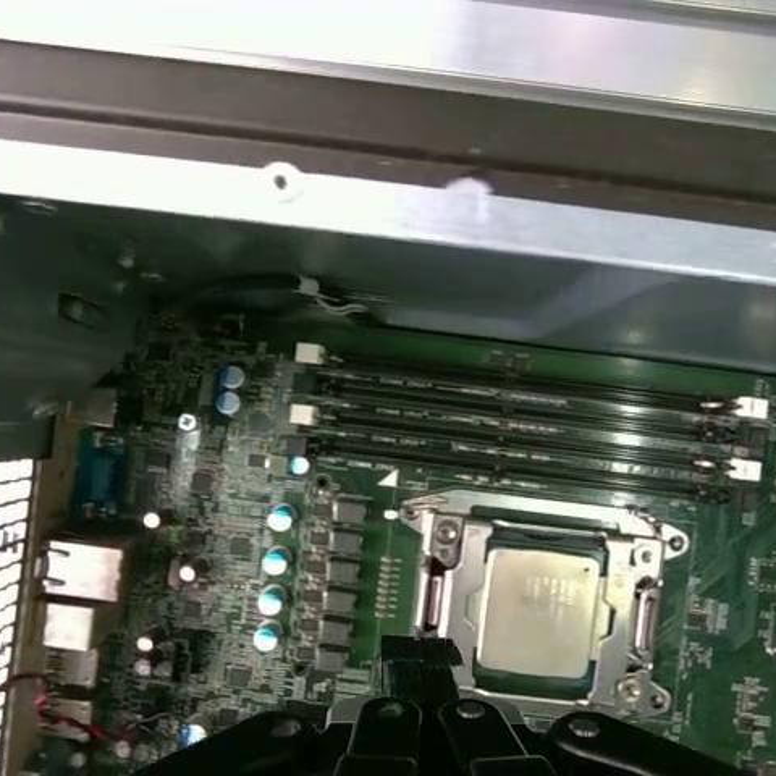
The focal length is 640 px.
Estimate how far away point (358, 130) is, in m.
0.08
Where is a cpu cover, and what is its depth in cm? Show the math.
Position in the image: (531, 510)
Edges: (413, 593), (656, 619)
Apparent size = sqrt((656 - 413)**2 + (619 - 593)**2) = 244 px
Actual size ~ 8.4 cm
Distance = focal length * actual size / apparent size = 640 * 8.4 / 244 = 22.0 cm
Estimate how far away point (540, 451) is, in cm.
22.4
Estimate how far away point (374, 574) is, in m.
0.23
